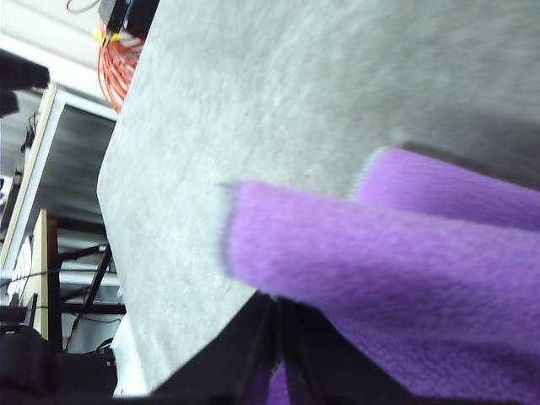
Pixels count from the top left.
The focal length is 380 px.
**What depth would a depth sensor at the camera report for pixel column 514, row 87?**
0.153 m.

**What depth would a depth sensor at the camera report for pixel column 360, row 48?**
0.228 m.

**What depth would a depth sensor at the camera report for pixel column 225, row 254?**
0.091 m.

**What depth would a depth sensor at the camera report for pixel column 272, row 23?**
0.318 m.

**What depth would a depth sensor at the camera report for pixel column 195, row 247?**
0.343 m.

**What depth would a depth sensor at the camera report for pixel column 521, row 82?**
0.151 m.

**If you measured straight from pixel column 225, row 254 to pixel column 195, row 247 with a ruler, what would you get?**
0.260 m.

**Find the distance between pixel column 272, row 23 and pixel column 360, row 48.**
0.119 m.

